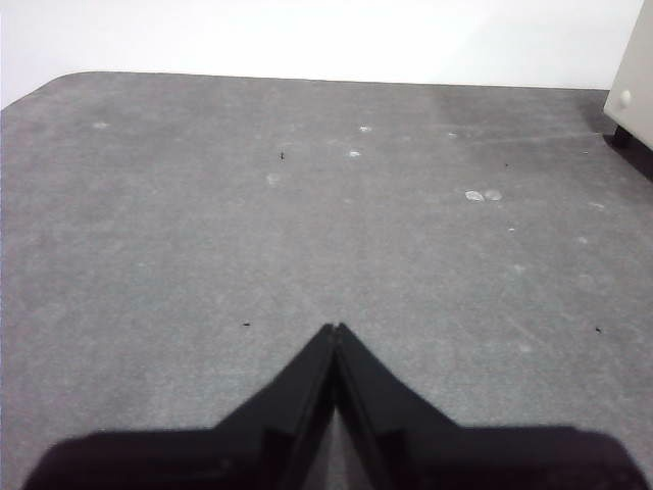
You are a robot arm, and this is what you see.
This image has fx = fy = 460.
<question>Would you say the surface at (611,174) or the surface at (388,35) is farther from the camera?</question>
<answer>surface at (388,35)</answer>
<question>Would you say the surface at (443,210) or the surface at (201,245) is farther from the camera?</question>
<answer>surface at (443,210)</answer>
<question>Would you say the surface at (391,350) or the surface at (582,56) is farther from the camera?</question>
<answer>surface at (582,56)</answer>
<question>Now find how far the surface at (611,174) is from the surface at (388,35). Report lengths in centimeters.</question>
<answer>36.9</answer>
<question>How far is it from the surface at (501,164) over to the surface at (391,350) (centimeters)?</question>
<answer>29.3</answer>
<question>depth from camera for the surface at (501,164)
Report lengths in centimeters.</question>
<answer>48.4</answer>
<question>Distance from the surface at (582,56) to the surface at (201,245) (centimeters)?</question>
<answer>65.4</answer>
